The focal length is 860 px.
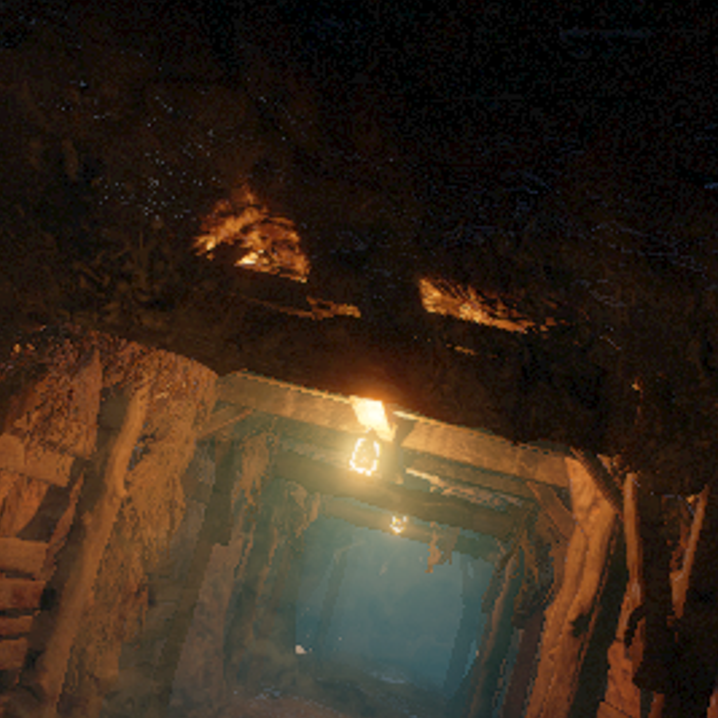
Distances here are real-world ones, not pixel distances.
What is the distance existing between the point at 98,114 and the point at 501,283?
6.93ft

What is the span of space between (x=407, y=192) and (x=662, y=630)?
237 centimetres

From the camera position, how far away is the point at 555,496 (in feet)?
28.3

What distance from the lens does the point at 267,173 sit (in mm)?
4242

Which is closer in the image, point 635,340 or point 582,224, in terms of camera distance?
point 582,224

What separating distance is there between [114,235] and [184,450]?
143 inches

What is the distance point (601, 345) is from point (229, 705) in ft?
36.7

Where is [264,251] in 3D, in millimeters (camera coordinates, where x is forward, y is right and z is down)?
(5157, -555, -613)

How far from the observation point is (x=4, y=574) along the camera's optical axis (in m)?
6.25

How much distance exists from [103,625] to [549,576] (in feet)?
15.6

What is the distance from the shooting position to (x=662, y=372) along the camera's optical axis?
4.44 m

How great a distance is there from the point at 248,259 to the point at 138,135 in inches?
47.0

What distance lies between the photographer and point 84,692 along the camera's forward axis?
25.2ft

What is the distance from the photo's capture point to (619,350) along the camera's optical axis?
4724mm

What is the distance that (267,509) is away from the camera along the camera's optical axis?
46.9 ft

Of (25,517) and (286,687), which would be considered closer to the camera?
(25,517)

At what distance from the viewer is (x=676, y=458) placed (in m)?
3.92

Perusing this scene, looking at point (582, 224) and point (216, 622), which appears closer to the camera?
point (582, 224)

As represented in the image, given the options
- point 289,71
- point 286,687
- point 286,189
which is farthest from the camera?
point 286,687

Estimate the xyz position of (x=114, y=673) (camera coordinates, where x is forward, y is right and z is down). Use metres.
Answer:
(7.78, -2.31, 2.98)

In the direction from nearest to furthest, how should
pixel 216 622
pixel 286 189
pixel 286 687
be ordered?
pixel 286 189
pixel 216 622
pixel 286 687

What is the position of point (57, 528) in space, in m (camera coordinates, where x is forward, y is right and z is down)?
(7.38, -2.65, 1.50)

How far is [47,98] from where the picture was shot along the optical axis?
4.07 metres
